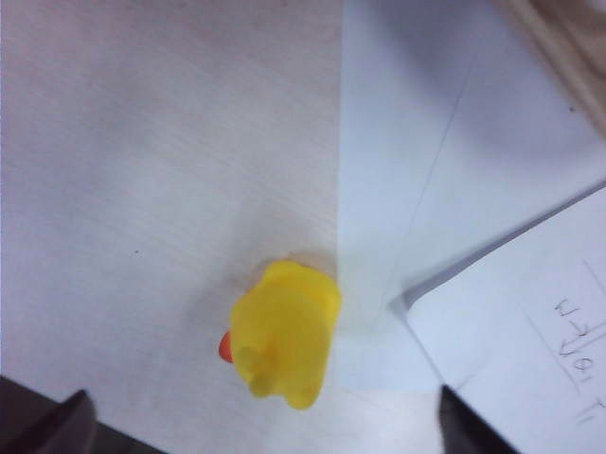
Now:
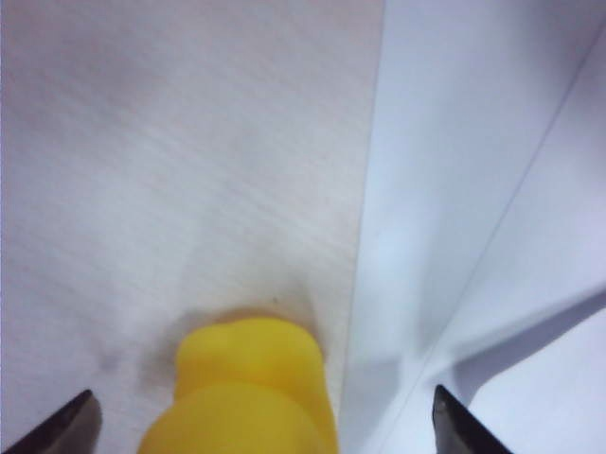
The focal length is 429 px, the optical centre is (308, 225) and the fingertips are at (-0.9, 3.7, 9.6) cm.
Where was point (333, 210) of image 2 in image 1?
[321, 197]
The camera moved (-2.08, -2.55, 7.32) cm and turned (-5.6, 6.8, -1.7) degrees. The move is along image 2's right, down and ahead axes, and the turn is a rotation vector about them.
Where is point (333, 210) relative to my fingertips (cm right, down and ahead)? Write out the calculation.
Match in image 1: (321, 197)
Lens distortion: small
Corrected for the turn = (321, 197) rotated by (5.6, -6.8, 1.7) degrees = (271, 154)
Disparity in x = 271 - 333 = -62 px
Pixels from centre = 271 - 308 = -37 px
Depth = (focal length * move right - pixels from centre * move ahead) / disparity = (429 * (-2.08) - (-37) * 7.32) / (-62) = (-892.32 - (-270.84)) / (-62) = -621.48 / (-62) = 10.0 cm
Right of the camera = (x - centre x) * depth / focal length = (333 - 308) * 10.0 / 429 = 0.6 cm
Down from the camera = (y - centre y) * depth / focal length = (210 - 225) * 10.0 / 429 = -0.3 cm
Offset = (right, down, depth) - fingertips = (0.6, -0.3, 10.0) - (-0.9, 3.7, 9.6) = (1.5, -4.0, 0.4) cm
Would closing now pinch that exact spot? no
